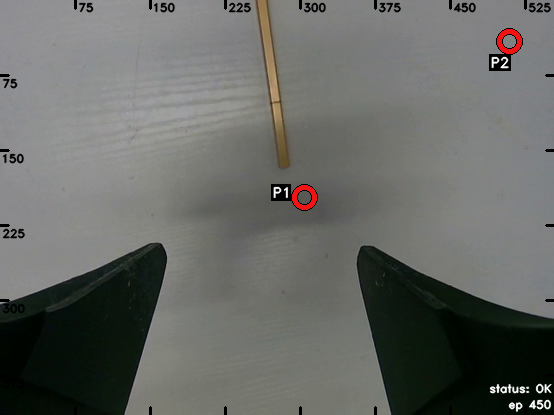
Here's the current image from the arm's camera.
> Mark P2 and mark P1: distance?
6.4 in
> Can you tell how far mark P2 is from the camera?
8.3 in
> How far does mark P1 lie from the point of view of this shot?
8.7 in
